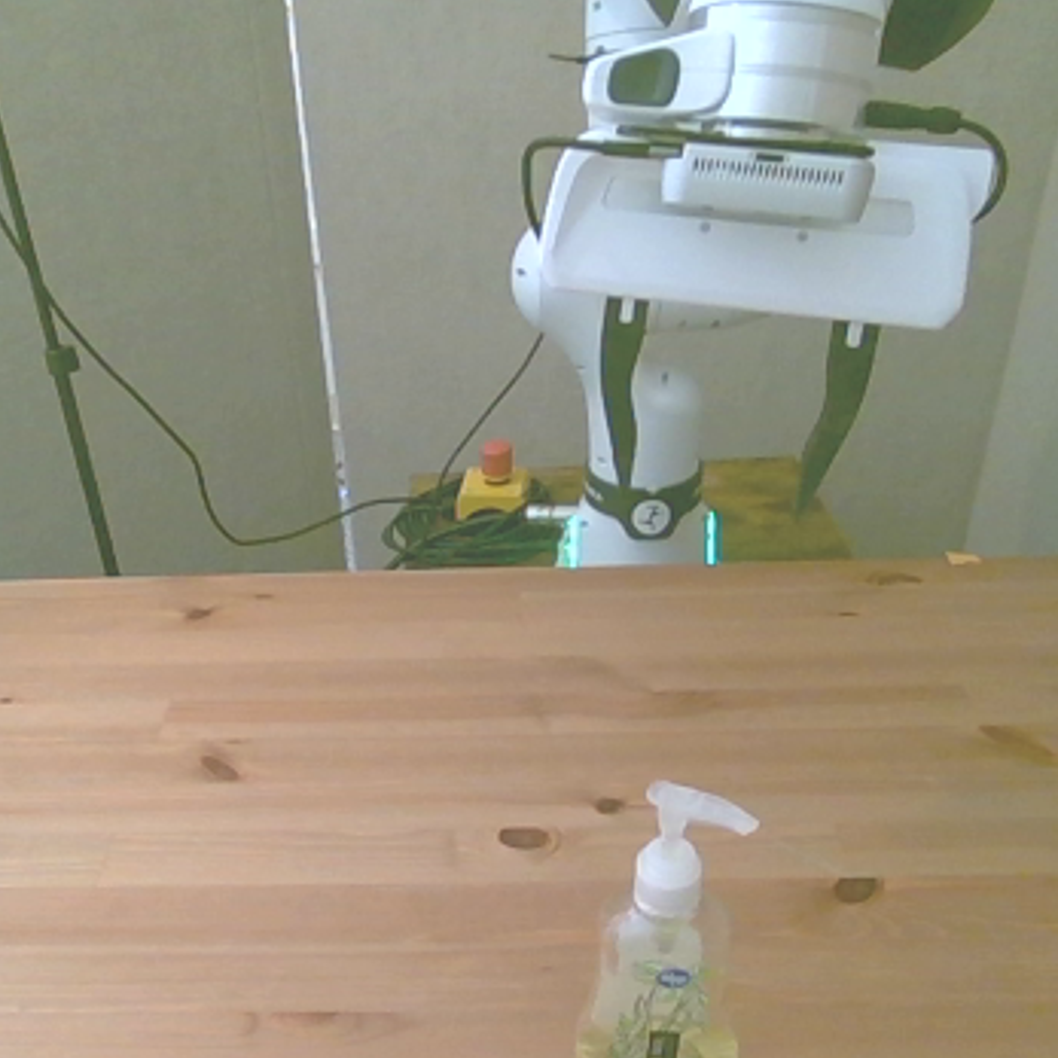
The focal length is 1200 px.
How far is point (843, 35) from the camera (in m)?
0.51
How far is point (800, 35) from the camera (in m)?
0.51
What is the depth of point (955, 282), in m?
0.55
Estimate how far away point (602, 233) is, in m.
0.57
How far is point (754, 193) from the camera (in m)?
0.55
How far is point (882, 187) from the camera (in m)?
0.54
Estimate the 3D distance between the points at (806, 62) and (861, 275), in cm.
9.6
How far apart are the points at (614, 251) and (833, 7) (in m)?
0.13
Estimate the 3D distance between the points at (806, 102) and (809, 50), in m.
0.02
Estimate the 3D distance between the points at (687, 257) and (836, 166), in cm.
7.5
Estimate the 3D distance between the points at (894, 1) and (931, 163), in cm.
11.2
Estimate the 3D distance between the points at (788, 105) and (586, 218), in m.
0.10
